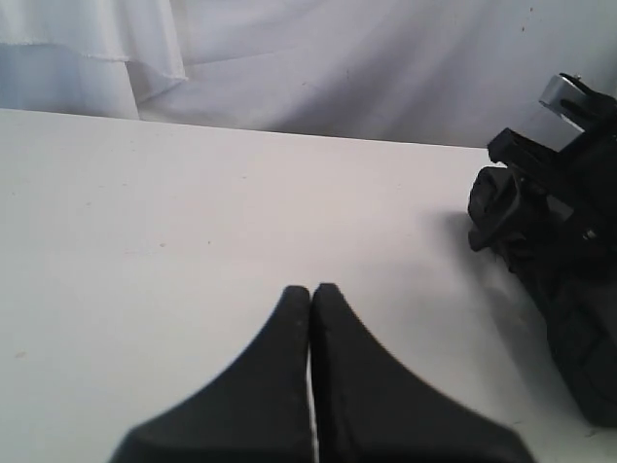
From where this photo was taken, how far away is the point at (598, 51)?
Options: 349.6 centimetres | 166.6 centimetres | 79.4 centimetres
79.4 centimetres

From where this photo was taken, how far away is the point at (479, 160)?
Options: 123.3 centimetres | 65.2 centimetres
65.2 centimetres

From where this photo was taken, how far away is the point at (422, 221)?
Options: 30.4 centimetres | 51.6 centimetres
51.6 centimetres

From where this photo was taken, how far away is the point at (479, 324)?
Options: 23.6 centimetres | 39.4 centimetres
39.4 centimetres

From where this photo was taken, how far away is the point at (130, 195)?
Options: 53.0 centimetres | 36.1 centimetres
53.0 centimetres

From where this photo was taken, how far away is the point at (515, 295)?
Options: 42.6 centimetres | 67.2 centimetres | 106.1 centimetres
42.6 centimetres

